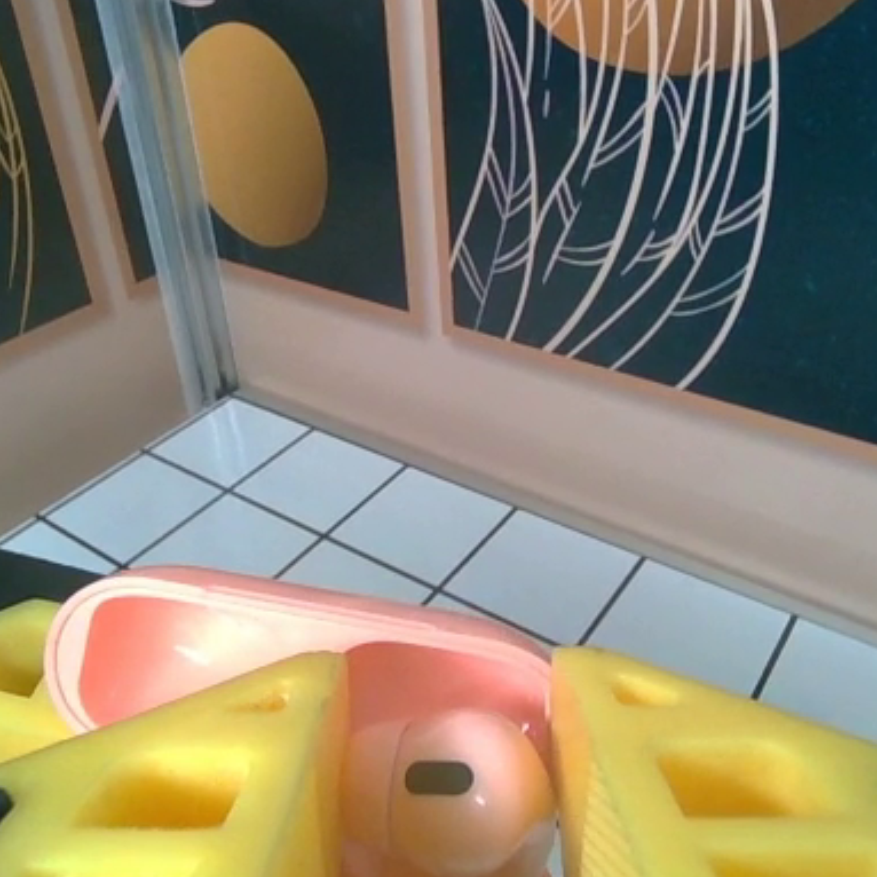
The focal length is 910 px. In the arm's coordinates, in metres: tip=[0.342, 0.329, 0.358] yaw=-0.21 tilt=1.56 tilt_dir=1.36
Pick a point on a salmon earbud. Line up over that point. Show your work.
Salmon earbud: at (438, 786)
Where the gripper would land: (452, 698)
Offset right in the picture ≈ -0.002 m
Offset up in the picture ≈ -0.010 m
Picture right, in the arm's axes = (cos(yaw), sin(yaw)) = (cos(-0.21), sin(-0.21)) = (0.978, -0.208)
Picture up, in the arm's axes = (-sin(yaw), cos(yaw)) = (0.208, 0.978)
Move = offset right × picture right + offset up × picture up = -0.002 × (0.978, -0.208) + (-0.010) × (0.208, 0.978) = (-0.004, -0.009) m
Goal = tip + move = (0.342, 0.329) + (-0.004, -0.009) = (0.338, 0.320) m
Length of the move = √((-0.004)² + (-0.009)²) = 0.010 m
Lined up already (within 0.02 m)? 0.010 < 0.02, so yes
